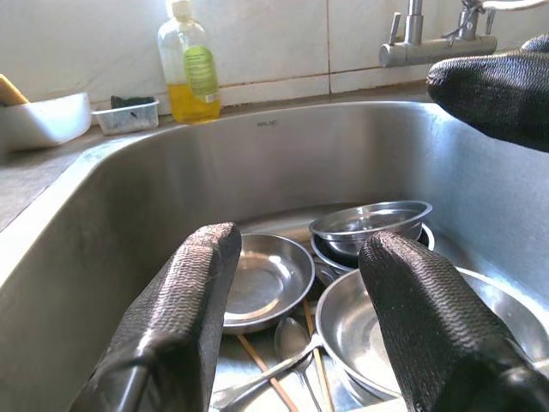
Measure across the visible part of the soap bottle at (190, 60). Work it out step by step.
True span ≈ 6.8 cm
Edges: (162, 66), (212, 56)
Apparent span = √((212 - 162)² + (66 - 56)²) = 51 px
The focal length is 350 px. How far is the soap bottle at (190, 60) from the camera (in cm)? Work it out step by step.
Distance = focal length × true span / apparent span = 350 × 6.8 / 51 = 46.7 cm
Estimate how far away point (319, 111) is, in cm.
52.6
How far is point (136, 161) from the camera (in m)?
0.42
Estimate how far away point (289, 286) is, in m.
0.46
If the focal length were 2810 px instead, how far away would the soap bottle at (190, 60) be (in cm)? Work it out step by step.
Distance = focal length × true span / apparent span = 2810 × 6.8 / 51 = 374.7 cm
